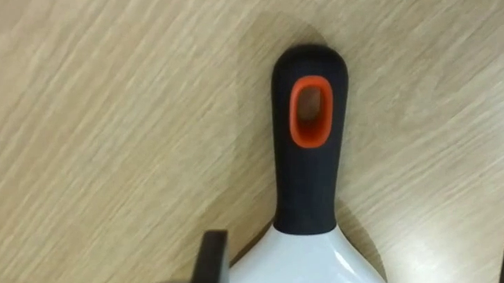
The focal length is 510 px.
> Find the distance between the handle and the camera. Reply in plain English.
The image puts the handle at a depth of 9.3 inches.
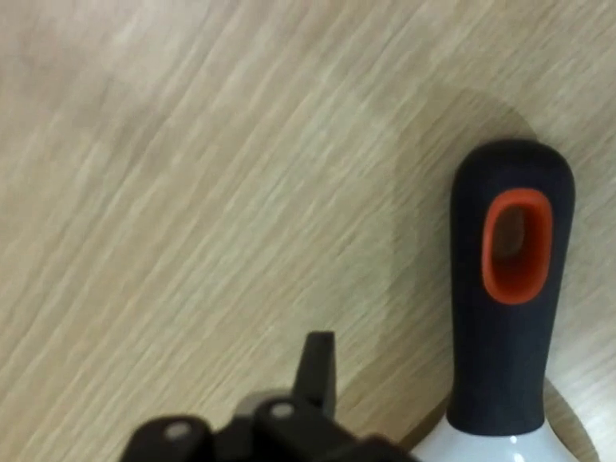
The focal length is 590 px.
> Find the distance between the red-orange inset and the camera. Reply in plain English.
The image puts the red-orange inset at a depth of 7.3 inches.
